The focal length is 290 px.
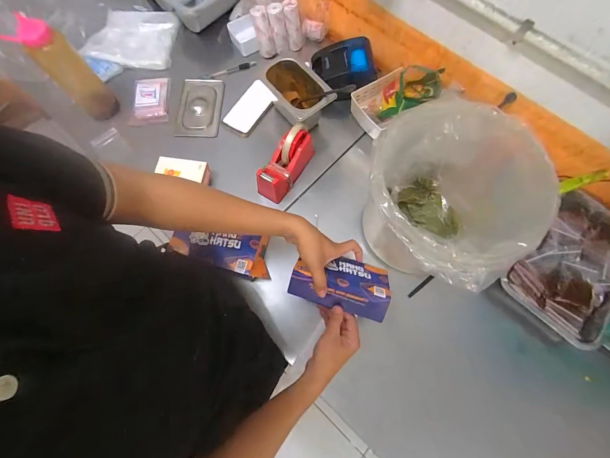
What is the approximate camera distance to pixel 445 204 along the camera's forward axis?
0.654m

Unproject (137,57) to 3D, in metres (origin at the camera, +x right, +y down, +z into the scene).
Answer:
(-0.463, -0.474, 0.805)

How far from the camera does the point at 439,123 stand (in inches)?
19.34

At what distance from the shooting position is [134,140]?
2.384ft

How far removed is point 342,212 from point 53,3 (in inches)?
43.60

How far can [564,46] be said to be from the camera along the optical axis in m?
0.472

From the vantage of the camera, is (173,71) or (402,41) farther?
(173,71)

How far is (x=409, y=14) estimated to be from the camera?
2.081ft

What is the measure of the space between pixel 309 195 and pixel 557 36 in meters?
0.639

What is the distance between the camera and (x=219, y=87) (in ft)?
2.641

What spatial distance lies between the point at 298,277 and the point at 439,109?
36.2 centimetres

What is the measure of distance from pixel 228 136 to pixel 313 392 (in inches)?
24.01

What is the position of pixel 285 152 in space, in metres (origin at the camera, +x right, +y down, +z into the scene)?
(-0.043, -0.169, 0.641)

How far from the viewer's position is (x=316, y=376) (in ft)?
1.569

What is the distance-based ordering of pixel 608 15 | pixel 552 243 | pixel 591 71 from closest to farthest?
pixel 608 15 → pixel 591 71 → pixel 552 243

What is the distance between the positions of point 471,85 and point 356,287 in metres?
0.527

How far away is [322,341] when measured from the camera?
1.656 feet

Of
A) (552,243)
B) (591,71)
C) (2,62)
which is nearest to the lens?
(591,71)

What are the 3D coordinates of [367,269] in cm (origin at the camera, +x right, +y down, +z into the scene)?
(12.3, 7.9, 57.0)

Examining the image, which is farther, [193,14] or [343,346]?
[193,14]

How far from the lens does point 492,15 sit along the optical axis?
51.4cm

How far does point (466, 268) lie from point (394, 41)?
60.3cm
